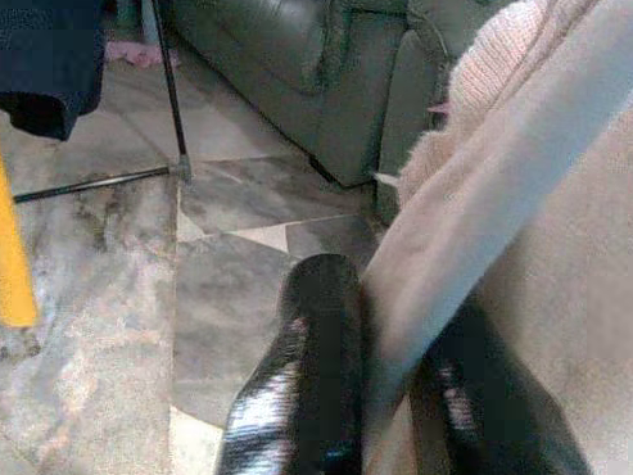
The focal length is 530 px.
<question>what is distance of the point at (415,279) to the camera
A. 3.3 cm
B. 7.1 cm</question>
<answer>B</answer>
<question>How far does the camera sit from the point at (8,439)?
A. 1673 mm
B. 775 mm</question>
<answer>B</answer>
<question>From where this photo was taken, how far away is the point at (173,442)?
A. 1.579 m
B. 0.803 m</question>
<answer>B</answer>
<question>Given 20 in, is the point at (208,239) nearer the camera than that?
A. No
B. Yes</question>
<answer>A</answer>
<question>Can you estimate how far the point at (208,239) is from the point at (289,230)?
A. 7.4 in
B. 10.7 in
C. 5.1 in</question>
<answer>A</answer>
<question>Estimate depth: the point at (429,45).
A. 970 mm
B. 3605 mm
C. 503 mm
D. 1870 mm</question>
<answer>A</answer>
